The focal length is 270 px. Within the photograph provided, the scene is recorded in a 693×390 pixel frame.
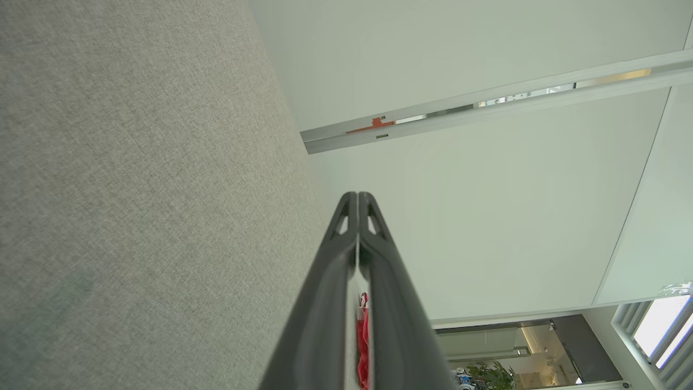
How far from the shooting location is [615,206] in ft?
2.580

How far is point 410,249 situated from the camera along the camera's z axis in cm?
95.9

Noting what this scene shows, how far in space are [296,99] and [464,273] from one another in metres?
0.865

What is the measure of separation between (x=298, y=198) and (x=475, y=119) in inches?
22.18

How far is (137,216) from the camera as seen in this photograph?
0.156 m

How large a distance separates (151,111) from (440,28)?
64.0cm

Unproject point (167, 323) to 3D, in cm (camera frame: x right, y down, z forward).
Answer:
(-11.4, 8.9, 16.4)

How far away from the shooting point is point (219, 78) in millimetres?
252

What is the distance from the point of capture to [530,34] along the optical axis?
590mm

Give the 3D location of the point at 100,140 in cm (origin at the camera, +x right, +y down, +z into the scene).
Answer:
(-13.8, -2.5, 14.3)

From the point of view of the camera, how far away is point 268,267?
0.275 m

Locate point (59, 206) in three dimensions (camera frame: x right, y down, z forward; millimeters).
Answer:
(-139, 10, 121)

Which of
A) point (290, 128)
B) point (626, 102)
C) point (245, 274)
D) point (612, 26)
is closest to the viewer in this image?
point (245, 274)

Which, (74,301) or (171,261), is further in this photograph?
(171,261)

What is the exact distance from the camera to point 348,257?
7.6 centimetres

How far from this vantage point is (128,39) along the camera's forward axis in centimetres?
16.7

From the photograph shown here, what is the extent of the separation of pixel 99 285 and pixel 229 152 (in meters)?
0.143

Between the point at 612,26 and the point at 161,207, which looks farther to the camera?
the point at 612,26

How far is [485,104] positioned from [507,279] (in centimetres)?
69.8

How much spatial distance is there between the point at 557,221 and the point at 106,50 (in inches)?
43.18

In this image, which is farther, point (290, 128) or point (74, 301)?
point (290, 128)

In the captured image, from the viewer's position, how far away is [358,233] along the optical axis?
83mm

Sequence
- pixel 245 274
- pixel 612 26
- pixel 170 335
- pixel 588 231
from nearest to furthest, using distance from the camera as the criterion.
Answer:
pixel 170 335
pixel 245 274
pixel 612 26
pixel 588 231
